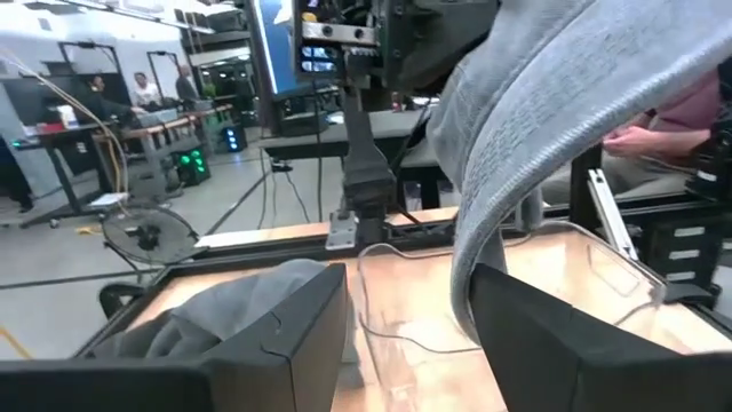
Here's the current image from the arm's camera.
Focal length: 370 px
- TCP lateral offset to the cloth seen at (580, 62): right: 4 centimeters
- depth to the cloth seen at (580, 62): 9 centimeters
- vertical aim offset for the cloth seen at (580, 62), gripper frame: up: 6 centimeters
